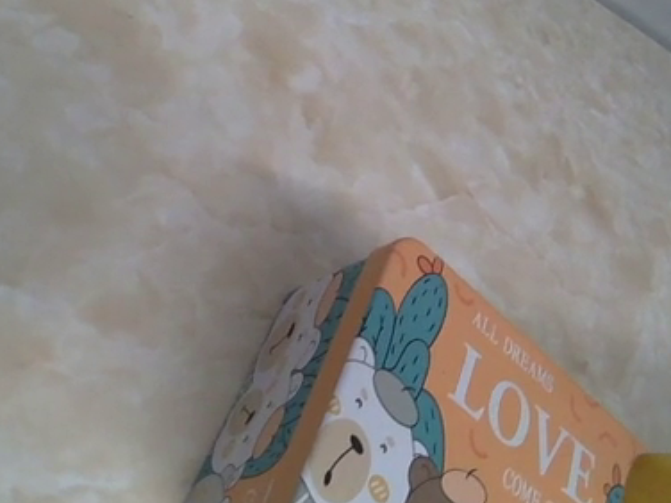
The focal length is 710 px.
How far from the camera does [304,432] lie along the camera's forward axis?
8.88 inches

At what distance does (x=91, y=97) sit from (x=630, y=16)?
0.61 m

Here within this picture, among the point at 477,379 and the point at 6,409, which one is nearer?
the point at 6,409

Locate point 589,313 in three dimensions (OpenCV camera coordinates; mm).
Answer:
(165, 40, 475)

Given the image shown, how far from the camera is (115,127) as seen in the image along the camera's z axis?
0.29m

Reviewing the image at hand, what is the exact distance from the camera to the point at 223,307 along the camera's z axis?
29.8 cm

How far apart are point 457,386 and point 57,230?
16.2 cm

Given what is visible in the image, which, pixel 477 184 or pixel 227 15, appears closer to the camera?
pixel 227 15

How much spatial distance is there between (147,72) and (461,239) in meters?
0.20

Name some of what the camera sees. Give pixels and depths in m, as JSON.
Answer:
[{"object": "tin", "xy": [461, 475], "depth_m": 0.254}]

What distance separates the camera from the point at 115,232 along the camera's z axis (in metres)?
0.28

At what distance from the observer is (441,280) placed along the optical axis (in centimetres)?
27.9

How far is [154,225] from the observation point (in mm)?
288

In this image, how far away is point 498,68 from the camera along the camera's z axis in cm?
49.9

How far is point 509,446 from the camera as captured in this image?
27.4cm

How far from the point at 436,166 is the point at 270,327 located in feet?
0.54

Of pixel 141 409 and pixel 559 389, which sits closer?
pixel 141 409

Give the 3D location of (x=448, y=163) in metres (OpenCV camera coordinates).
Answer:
(0.067, -0.053, 0.429)
